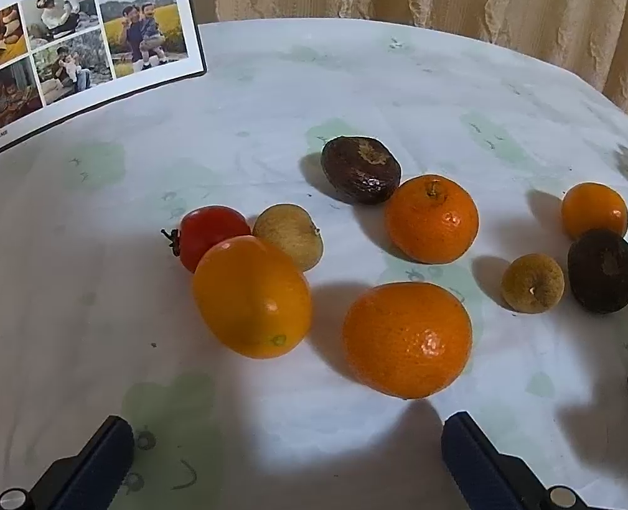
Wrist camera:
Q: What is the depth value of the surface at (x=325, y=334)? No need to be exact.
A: approximately 5 inches
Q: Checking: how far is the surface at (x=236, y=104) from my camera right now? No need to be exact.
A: approximately 10 inches
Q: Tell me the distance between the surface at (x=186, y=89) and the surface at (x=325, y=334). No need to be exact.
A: approximately 10 inches
